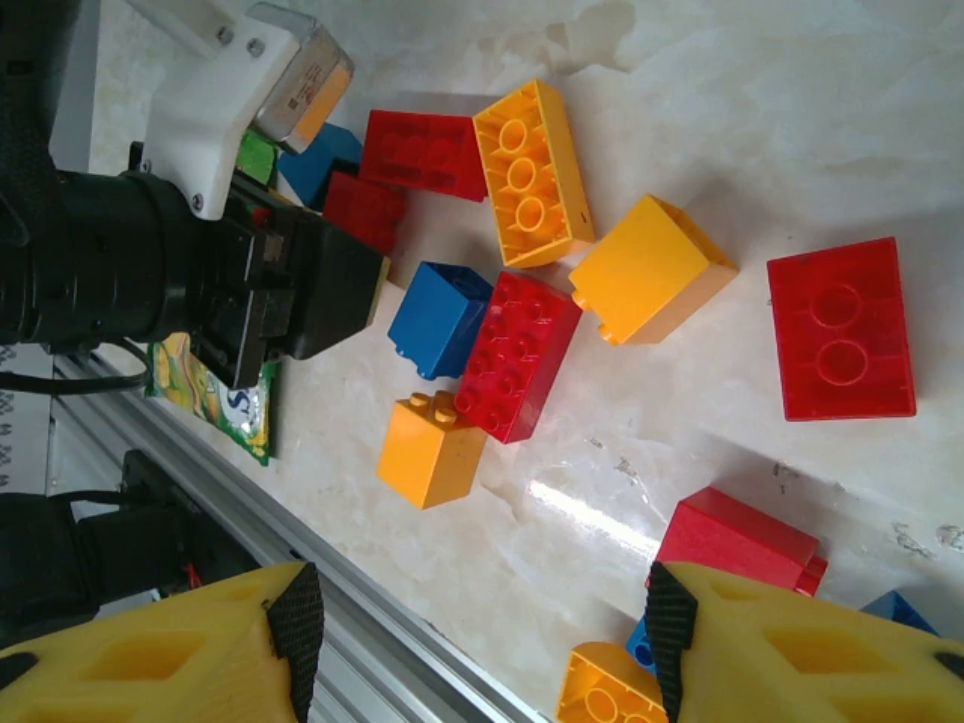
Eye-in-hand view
Tell me the name of whichever is farther from the gripper's fingertips, the yellow brick at (657, 267) or the small blue brick at (433, 332).
The small blue brick.
are the fingers sitting to the left of the orange-yellow brick at (433, 445)? Write 1 for yes and 0 for no.
0
Please state whether the small blue brick at (433, 332) is down or up from the orange-yellow brick at (433, 445) in the image frame.
Up.
